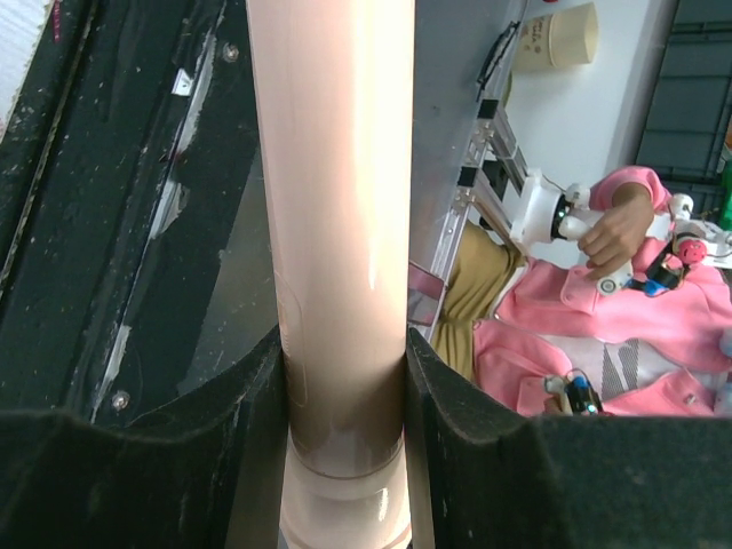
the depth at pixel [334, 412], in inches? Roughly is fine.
4 in

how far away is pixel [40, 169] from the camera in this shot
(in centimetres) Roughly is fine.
23 cm

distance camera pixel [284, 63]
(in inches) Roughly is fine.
3 in

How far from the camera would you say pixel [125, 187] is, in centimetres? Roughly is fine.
26 cm

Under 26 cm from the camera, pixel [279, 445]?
yes

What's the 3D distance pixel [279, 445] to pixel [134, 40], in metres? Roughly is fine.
0.25 m

